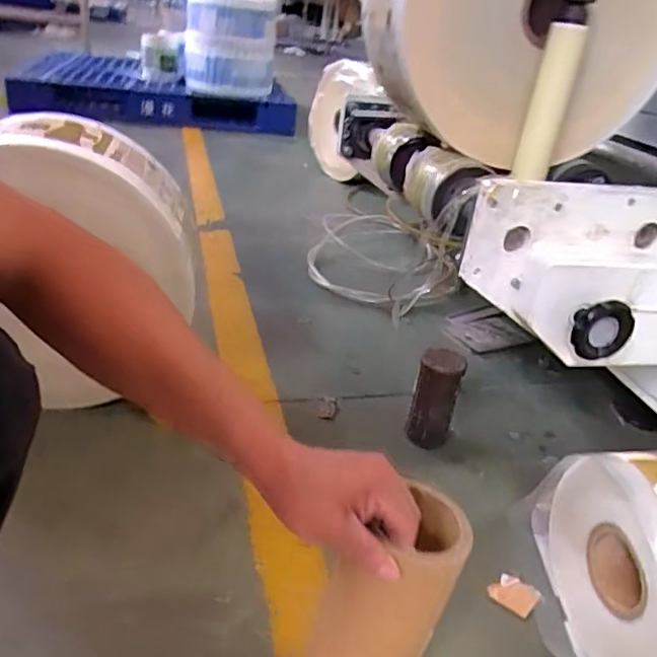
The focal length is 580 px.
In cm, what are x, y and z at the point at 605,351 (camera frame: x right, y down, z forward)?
(31.9, 2.6, 66.7)

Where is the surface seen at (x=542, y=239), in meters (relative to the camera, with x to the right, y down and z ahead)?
(0.251, -0.104, 0.678)

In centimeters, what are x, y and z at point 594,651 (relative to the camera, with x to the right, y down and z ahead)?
(29.1, 35.3, 63.3)

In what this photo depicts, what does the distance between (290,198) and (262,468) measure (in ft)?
4.894

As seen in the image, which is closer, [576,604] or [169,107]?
[576,604]

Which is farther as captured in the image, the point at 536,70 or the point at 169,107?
the point at 169,107

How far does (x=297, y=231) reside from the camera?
160.0 cm

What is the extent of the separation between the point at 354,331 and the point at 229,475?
0.498 m

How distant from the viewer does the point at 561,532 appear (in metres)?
0.703

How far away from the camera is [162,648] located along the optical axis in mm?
605

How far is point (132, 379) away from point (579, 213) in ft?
1.728

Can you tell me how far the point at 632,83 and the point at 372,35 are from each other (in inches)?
13.44

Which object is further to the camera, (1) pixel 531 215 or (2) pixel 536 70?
(2) pixel 536 70

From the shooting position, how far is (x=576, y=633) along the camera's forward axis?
0.663 m

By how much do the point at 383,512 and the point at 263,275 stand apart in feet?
3.278

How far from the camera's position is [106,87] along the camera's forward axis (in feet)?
7.497

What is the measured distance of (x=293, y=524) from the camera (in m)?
0.416

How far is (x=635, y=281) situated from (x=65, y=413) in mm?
816

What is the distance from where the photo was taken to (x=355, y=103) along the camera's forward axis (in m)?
1.064

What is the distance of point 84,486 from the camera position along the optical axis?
79.1 centimetres

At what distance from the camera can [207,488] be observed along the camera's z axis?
793mm

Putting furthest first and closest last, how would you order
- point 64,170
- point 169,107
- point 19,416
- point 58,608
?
point 169,107 → point 64,170 → point 58,608 → point 19,416

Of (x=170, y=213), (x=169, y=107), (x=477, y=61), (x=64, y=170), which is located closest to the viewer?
(x=64, y=170)
